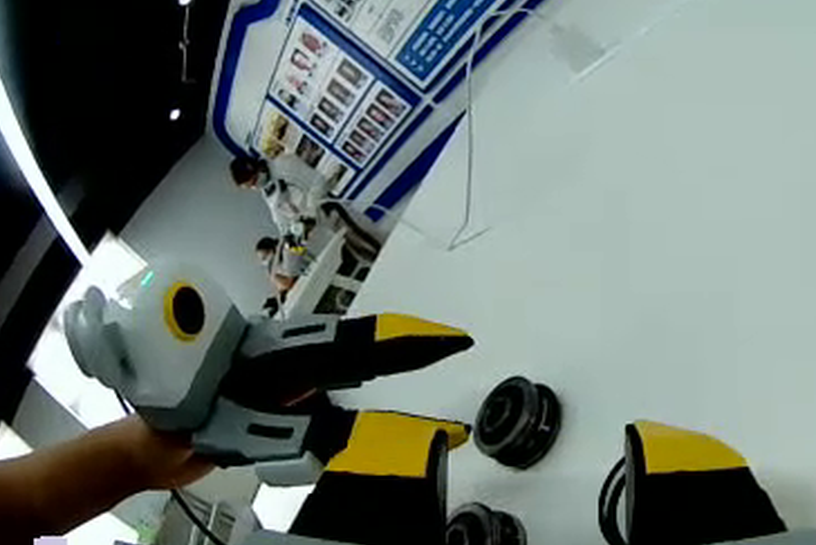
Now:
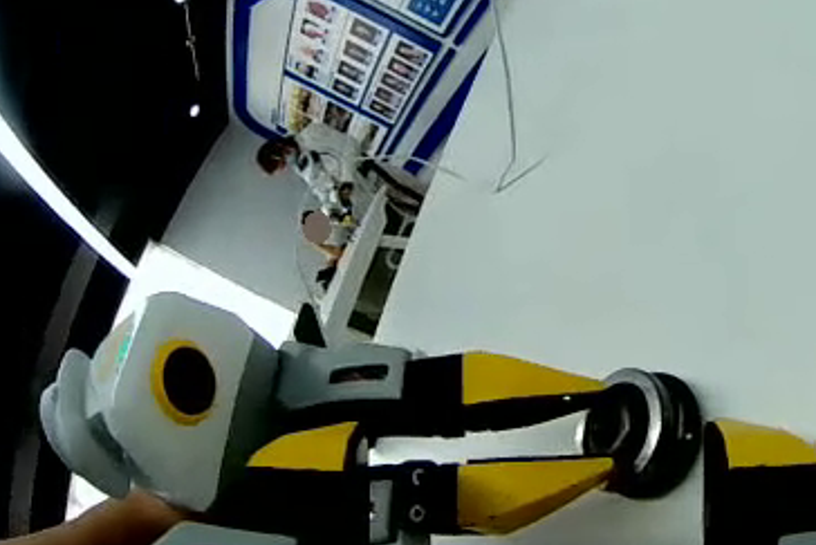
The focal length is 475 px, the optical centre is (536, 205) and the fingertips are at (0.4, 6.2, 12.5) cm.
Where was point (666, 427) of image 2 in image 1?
[532, 418]
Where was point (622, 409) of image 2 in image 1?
[507, 401]
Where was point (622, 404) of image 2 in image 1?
[508, 398]
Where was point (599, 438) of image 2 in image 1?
[489, 419]
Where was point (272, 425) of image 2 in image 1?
[235, 365]
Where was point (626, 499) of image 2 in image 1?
[501, 465]
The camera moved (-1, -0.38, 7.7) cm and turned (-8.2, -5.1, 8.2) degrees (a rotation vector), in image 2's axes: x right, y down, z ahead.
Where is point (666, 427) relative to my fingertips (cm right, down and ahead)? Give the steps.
Match in image 1: (532, 418)
Lens distortion: large, but it has little effect on this depth
With the camera's turn undone = (532, 418) rotated by (8.2, 5.1, -8.2) degrees = (598, 337)
Disparity in y = 337 - 427 = -90 px
Pixels from centre = 337 - 205 = 132 px
Depth = (focal length × move down - pixels from centre × move ahead) / disparity = (475 × (-0.38) - 132 × 7.7) / (-90) = (-180.5 - 1016.4) / (-90) = -1196.9 / (-90) = 13.3 cm
Right of the camera ≈ 4.1 cm
Down from the camera ≈ 6.9 cm
From the fingertips = (right, down, depth) - fingertips = (4.1, 6.9, 13.3) - (0.4, 6.2, 12.5) = (3.7, 0.7, 0.8) cm
Is that point where the fingertips would close? maybe
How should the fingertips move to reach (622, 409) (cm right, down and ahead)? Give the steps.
Match in image 1: (507, 401)
Lens distortion: large, but it has little effect on this depth
With the camera's turn undone = (507, 401) rotated by (8.2, 5.1, -8.2) degrees = (572, 325)
Disparity in y = 325 - 409 = -84 px
Pixels from centre = 325 - 205 = 120 px
Depth = (focal length × move down - pixels from centre × move ahead) / disparity = (475 × (-0.38) - 120 × 7.7) / (-84) = (-180.5 - 924) / (-84) = -1104.5 / (-84) = 13.1 cm
Right of the camera ≈ 2.6 cm
Down from the camera ≈ 6.1 cm
From the fingertips = (right, down, depth) - fingertips = (2.6, 6.1, 13.1) - (0.4, 6.2, 12.5) = (2.2, -0.1, 0.6) cm
Is that point where the fingertips would close? maybe
